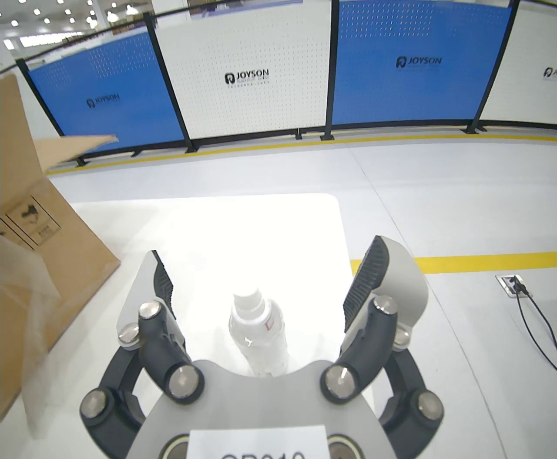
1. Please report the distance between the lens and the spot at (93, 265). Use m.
0.307 metres
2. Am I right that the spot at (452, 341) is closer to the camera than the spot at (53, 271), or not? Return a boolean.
false
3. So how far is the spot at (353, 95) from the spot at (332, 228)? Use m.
2.122 metres
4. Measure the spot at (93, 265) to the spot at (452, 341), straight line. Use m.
1.084 metres
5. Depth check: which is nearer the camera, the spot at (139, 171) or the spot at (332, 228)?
the spot at (332, 228)
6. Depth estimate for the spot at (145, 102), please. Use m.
2.018 metres
